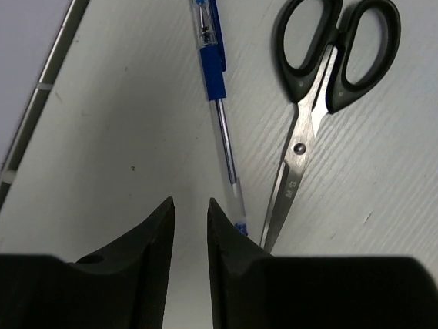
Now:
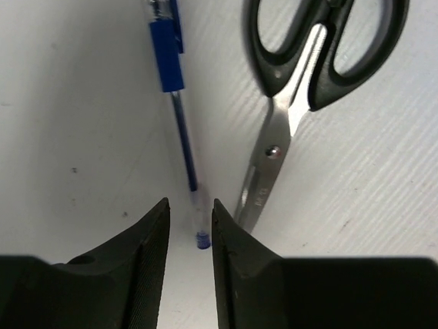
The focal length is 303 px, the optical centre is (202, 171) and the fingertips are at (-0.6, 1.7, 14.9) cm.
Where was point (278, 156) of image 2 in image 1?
[303, 153]
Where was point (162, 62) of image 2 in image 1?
[208, 77]
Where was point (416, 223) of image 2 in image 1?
[434, 215]
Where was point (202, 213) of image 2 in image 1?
[239, 204]
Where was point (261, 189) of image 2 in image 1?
[290, 182]
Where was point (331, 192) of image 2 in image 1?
[353, 185]
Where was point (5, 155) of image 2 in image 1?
[78, 157]
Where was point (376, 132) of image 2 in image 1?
[388, 132]
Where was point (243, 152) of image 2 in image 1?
[274, 151]
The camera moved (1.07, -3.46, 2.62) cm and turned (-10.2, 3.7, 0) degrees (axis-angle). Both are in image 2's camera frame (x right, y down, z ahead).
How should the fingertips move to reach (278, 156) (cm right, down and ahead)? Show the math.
In image 1: (303, 153)
Lens distortion: small
With the camera's turn undone = (303, 153) rotated by (10.2, -3.7, 0) degrees = (284, 99)
Shift in y = 99 − 156 = -57 px
Pixels from centre = 99 − 171 = -72 px
Depth = (focal length × move down − pixels from centre × move ahead) ÷ shift = (303 × (-3.46) − (-72) × 2.62) ÷ (-57) = (-1048.38 − (-188.64)) ÷ (-57) = -859.74 ÷ (-57) = 15.1 cm
Right of the camera = (x − centre x) × depth ÷ focal length = (278 − 202) × 15.1 ÷ 303 = 3.8 cm
Down from the camera = (y − centre y) × depth ÷ focal length = (156 − 171) × 15.1 ÷ 303 = -0.7 cm
Offset = (right, down, depth) − fingertips = (3.8, -0.7, 15.1) − (-0.6, 1.7, 14.9) = (4.4, -2.4, 0.2) cm
Between the fingers? no
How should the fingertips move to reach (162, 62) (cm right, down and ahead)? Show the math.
In image 1: (208, 77)
Lens distortion: small
With the camera's turn undone = (208, 77) rotated by (10.2, -3.7, 0) degrees = (188, 14)
Shift in y = 14 − 62 = -48 px
Pixels from centre = 14 − 171 = -157 px
Depth = (focal length × move down − pixels from centre × move ahead) ÷ shift = (303 × (-3.46) − (-157) × 2.62) ÷ (-48) = (-1048.38 − (-411.34)) ÷ (-48) = -637.04 ÷ (-48) = 13.3 cm
Right of the camera = (x − centre x) × depth ÷ focal length = (162 − 202) × 13.3 ÷ 303 = -1.8 cm
Down from the camera = (y − centre y) × depth ÷ focal length = (62 − 171) × 13.3 ÷ 303 = -4.8 cm
Offset = (right, down, depth) − fingertips = (-1.8, -4.8, 13.3) − (-0.6, 1.7, 14.9) = (-1.2, -6.5, -1.6) cm
Between the fingers? no
